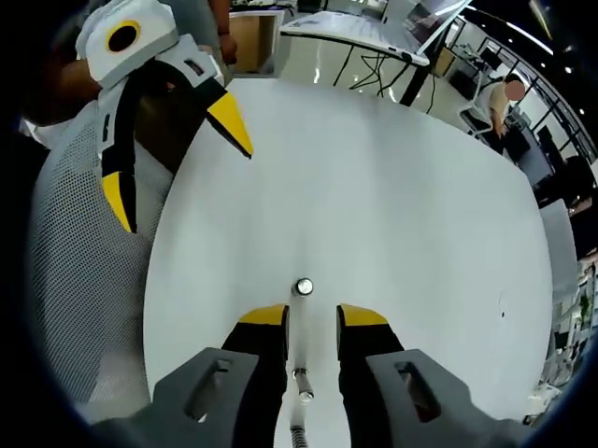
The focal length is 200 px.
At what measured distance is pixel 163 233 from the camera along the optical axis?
0.656ft

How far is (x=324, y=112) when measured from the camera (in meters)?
0.319

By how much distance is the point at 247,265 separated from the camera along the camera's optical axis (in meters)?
0.202

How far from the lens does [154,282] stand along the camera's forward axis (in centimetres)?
17.5

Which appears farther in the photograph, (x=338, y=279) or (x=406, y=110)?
(x=406, y=110)

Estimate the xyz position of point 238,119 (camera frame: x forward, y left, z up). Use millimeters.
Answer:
(116, 46, 68)

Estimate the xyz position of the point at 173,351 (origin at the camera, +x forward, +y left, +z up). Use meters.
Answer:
(0.147, 0.151, -0.148)

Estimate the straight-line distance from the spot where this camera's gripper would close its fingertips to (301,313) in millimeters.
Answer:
74

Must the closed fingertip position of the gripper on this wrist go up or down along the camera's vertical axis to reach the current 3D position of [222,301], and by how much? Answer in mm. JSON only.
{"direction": "down", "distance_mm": 23}

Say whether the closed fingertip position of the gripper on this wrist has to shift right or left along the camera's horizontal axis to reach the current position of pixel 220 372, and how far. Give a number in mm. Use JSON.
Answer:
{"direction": "left", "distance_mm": 33}

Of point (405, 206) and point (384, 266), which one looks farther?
point (405, 206)

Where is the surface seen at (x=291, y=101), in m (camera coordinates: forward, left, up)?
(0.323, 0.028, 0.224)

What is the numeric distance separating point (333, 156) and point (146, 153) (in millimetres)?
262

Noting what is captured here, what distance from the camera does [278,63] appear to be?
63.77 inches

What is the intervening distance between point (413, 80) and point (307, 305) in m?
0.620

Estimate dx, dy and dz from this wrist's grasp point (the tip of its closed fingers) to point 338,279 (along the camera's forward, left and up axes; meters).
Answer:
(0.083, -0.031, -0.003)

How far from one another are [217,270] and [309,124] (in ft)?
0.847

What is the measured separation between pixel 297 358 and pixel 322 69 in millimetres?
2509

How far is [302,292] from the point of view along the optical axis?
194 millimetres

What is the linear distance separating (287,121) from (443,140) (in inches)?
14.13

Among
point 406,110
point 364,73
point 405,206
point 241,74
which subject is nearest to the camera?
point 405,206

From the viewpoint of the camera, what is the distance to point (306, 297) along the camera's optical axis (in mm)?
197

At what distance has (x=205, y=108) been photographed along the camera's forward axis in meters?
0.108

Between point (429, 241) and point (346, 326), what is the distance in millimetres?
227

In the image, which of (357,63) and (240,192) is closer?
(240,192)

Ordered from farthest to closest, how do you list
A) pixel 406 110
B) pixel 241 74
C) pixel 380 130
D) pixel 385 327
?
pixel 241 74 → pixel 406 110 → pixel 380 130 → pixel 385 327

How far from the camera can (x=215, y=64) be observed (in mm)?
106
